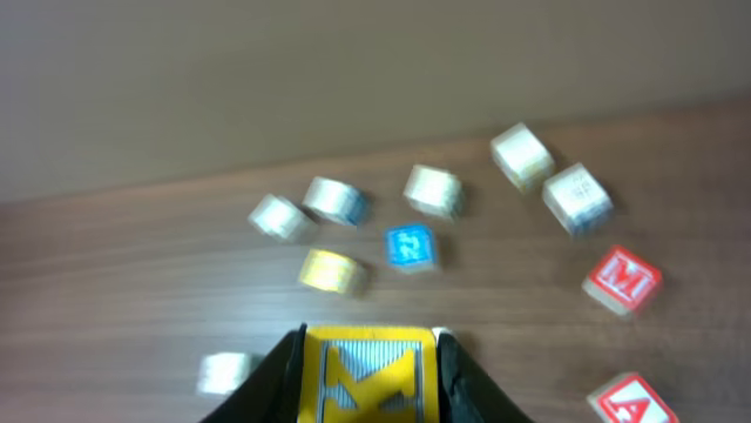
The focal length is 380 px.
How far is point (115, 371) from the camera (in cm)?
41.2
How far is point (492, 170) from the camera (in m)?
0.349
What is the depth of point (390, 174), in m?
0.386
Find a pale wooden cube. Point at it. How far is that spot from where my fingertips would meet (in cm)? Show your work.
Where the fingertips would meet: at (371, 350), depth: about 9.5 cm
Pale wooden cube: at (577, 200), depth: about 28.3 cm
Forward = object depth - fingertip depth = 28.3 - 9.5 = 18.8 cm
Right of the fingertips: about 15.4 cm
Down from the fingertips: about -4.2 cm
Straight-line distance = sqrt(forward^2 + right^2 + down^2) = sqrt(18.8^2 + 15.4^2 + (-4.2)^2) = 24.7 cm
